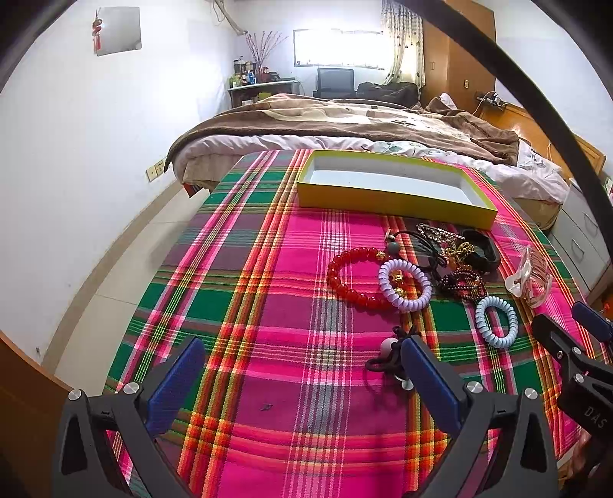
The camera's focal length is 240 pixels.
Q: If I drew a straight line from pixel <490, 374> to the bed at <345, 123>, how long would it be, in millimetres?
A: 1049 mm
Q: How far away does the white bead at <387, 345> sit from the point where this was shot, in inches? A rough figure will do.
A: 6 in
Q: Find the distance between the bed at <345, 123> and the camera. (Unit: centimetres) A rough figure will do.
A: 89 cm
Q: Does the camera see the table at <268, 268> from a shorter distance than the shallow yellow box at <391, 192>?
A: yep
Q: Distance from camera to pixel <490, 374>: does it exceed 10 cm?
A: yep
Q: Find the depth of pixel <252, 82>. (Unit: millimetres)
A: 2012 mm
